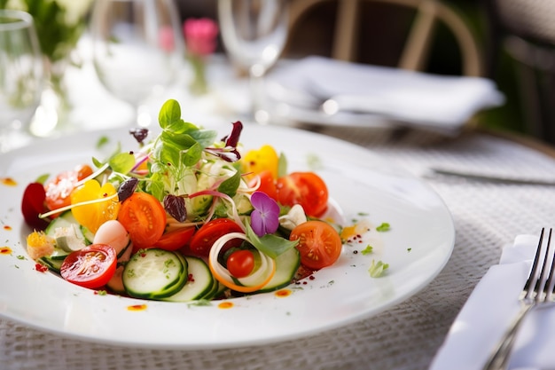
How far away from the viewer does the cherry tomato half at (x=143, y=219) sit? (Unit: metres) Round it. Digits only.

0.58

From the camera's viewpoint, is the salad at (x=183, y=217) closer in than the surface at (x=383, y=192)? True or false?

True.

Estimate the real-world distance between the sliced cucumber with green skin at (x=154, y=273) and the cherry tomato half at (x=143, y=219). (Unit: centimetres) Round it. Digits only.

4

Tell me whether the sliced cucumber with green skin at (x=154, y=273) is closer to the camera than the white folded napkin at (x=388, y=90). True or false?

True.

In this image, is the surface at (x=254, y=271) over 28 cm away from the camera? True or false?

True.

